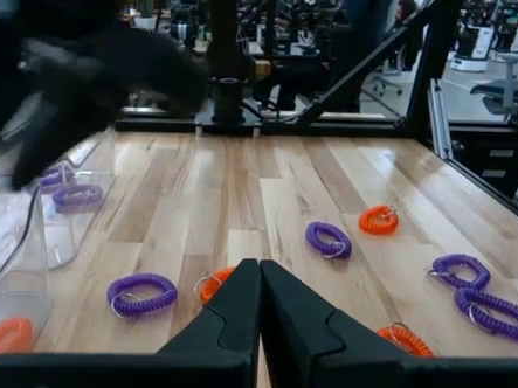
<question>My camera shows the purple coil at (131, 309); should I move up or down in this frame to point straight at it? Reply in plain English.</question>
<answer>The answer is down.</answer>
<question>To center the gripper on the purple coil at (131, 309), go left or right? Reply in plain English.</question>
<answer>I'd say left.</answer>
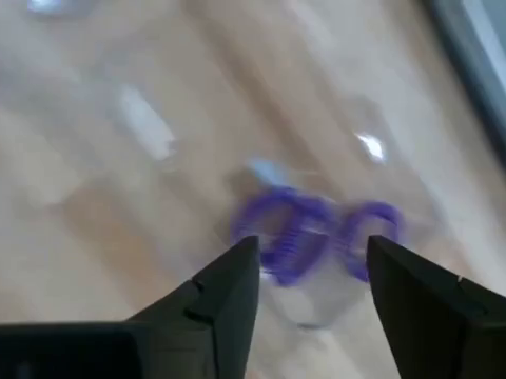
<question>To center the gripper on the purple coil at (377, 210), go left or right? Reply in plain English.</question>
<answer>I'd say right.</answer>
